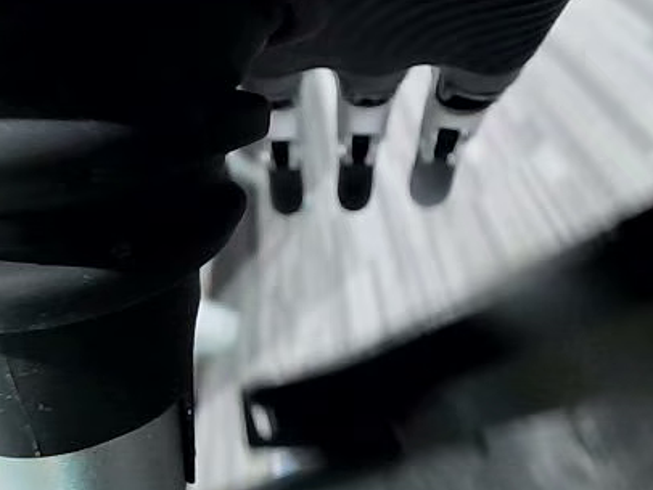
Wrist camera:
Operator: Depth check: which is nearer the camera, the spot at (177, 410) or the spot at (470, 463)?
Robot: the spot at (177, 410)
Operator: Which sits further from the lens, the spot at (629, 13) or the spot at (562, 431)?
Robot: the spot at (629, 13)
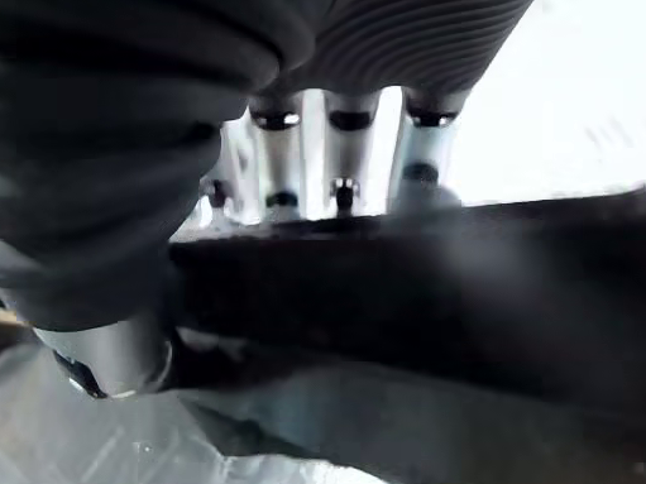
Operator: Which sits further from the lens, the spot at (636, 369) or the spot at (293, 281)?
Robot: the spot at (293, 281)
